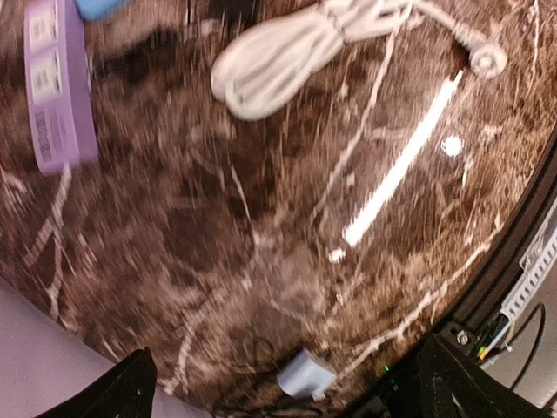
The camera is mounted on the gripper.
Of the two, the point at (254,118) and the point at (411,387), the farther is the point at (411,387).
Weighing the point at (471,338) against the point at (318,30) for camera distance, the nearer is the point at (318,30).
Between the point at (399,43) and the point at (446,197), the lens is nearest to the point at (399,43).
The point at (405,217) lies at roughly 24.3 centimetres from the camera.
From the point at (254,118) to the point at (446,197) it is 18.3 centimetres.
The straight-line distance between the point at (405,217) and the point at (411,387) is 19.9 centimetres.
